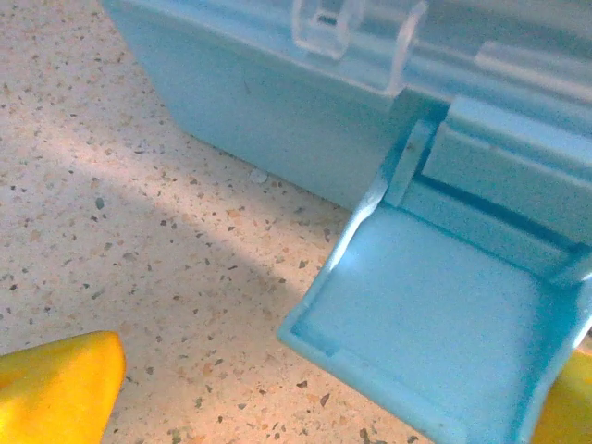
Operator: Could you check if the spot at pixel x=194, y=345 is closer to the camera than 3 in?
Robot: nope
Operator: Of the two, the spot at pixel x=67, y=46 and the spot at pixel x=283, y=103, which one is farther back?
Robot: the spot at pixel x=67, y=46
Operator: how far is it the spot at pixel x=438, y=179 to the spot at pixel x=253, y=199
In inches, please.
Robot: 3.2 in
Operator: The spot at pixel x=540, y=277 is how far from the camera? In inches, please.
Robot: 3.0 in
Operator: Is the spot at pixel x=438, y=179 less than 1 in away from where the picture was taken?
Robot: nope
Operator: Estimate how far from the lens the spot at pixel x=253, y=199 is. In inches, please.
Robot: 5.3 in
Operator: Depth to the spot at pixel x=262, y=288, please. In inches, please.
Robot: 4.7 in
